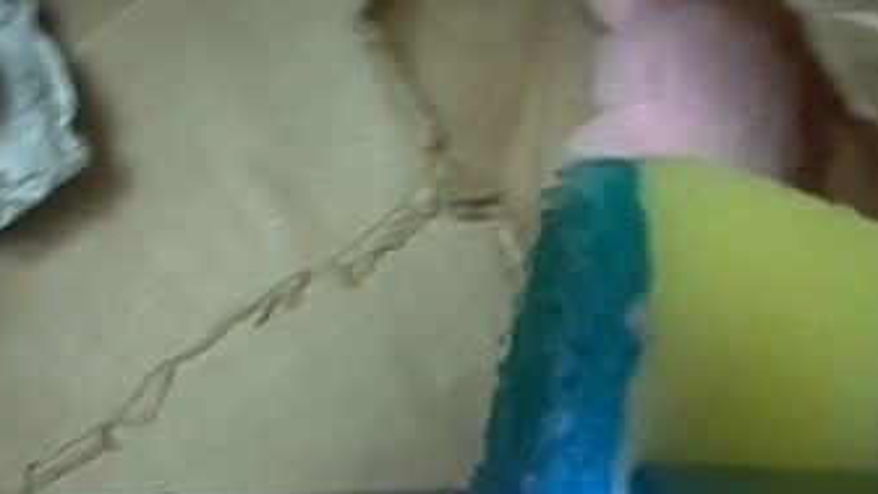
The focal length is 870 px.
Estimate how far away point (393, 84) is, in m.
0.170
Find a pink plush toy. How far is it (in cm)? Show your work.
Location: (693, 84)
Endpoints: (598, 63), (789, 66)
Size in pixels = √((789 − 598)² + (66 − 63)²) = 191 px
Real size ≈ 3.8 cm
Distance from the camera = focal length × real size ÷ size in pixels = 870 × 3.8 ÷ 191 = 17.3 cm
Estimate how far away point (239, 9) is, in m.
0.169
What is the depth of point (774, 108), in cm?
16.8
